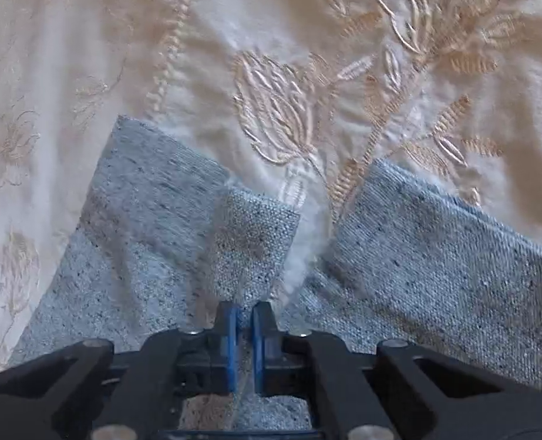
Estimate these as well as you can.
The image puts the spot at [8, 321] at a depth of 240 mm.
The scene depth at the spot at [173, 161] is 199 mm.
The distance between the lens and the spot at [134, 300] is 197 mm.
